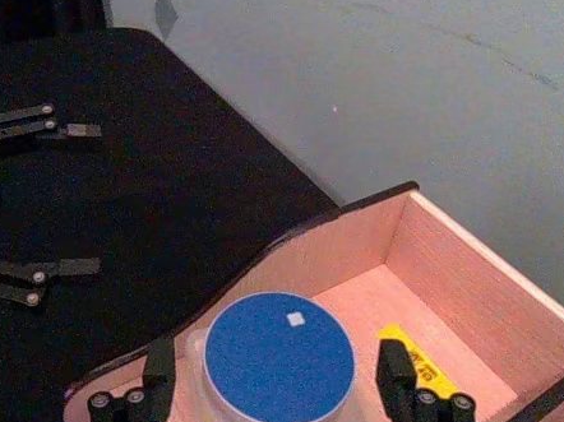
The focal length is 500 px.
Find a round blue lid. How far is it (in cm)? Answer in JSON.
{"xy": [277, 360], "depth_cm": 15.5}
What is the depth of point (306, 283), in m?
0.254
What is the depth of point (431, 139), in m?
0.352
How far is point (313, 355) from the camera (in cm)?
15.4
